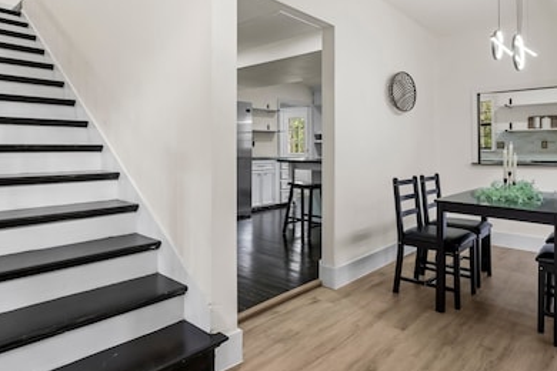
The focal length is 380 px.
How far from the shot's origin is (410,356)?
2.18 m

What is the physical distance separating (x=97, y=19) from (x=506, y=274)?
393cm

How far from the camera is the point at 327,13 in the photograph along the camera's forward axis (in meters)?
2.98

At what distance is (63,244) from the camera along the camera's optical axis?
231cm

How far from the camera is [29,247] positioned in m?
2.22

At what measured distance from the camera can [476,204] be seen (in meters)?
2.54

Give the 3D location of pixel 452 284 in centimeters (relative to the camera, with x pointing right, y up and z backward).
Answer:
(145, -81, -312)

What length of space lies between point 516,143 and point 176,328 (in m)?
3.91

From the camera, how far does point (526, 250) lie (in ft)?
12.9

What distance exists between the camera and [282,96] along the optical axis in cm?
781

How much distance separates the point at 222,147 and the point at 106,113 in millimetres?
1302

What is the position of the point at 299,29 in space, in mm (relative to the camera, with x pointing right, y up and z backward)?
(230, 1668, -3919)

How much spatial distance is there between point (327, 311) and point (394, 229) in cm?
140

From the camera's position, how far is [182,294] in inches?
86.9

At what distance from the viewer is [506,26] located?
3.82 meters

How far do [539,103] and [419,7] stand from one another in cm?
172

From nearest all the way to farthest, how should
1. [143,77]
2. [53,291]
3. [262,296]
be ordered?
[53,291] < [143,77] < [262,296]

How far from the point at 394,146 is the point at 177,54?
2.40 meters

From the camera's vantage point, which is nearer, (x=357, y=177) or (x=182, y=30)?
(x=182, y=30)

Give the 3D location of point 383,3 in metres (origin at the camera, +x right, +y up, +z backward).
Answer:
(1.05, 1.81, -3.51)

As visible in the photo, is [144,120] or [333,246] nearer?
[144,120]

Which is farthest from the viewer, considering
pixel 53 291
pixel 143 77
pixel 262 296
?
pixel 262 296

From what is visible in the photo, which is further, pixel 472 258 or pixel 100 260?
pixel 472 258
